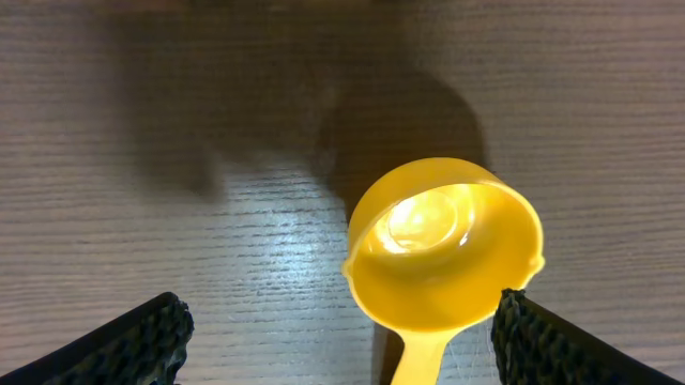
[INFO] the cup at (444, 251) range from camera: 14.4 cm
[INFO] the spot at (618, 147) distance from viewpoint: 14.1 cm
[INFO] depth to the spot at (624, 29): 12.6 cm
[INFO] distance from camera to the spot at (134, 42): 11.2 cm
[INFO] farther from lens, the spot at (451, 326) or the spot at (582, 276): the spot at (582, 276)
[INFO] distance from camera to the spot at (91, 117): 11.8 cm
